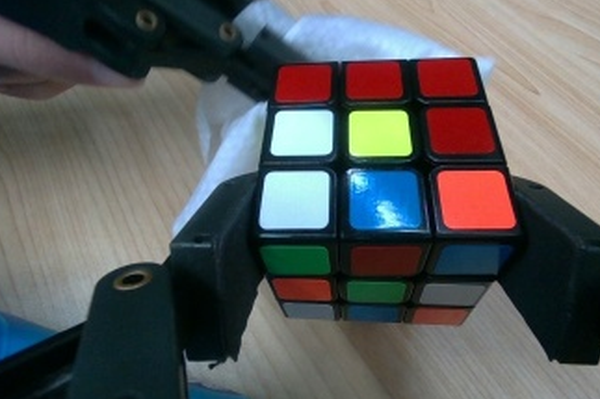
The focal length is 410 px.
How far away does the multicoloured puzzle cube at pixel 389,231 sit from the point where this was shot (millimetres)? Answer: 71 millimetres
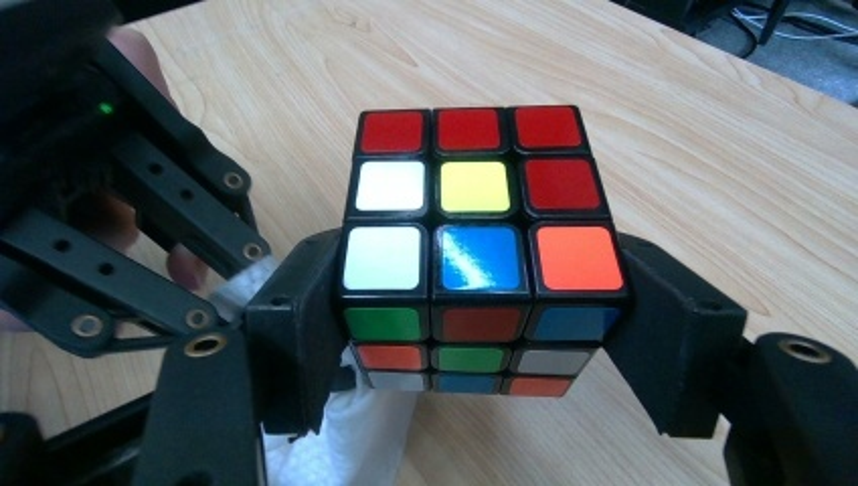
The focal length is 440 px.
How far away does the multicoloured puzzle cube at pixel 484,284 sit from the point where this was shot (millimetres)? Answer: 72 millimetres
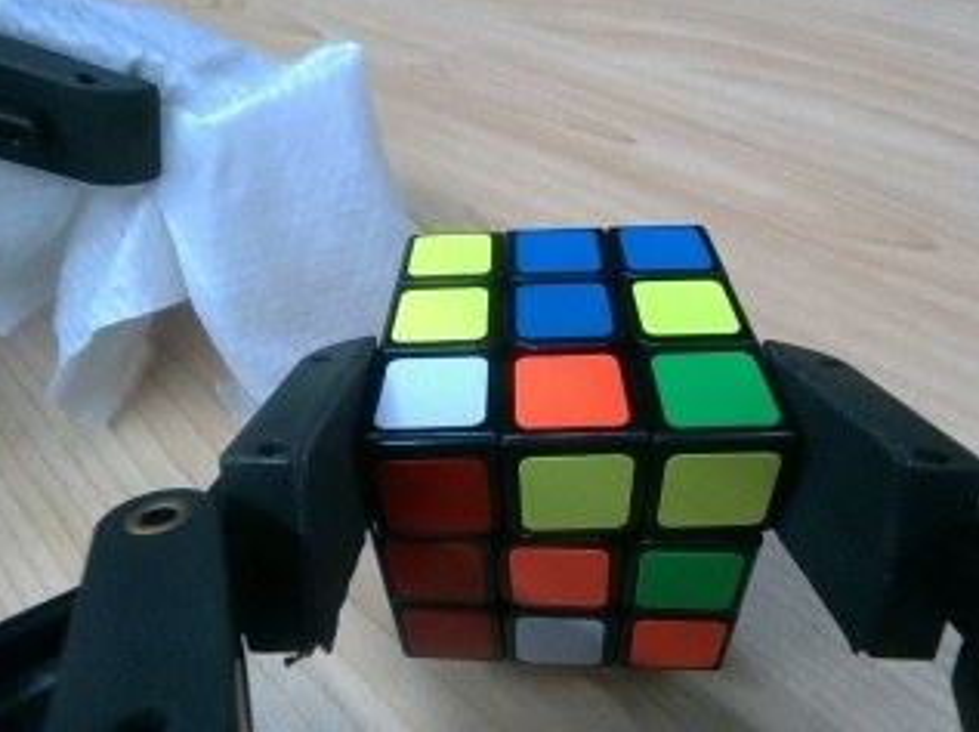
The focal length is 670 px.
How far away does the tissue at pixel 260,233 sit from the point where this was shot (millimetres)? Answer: 146 millimetres
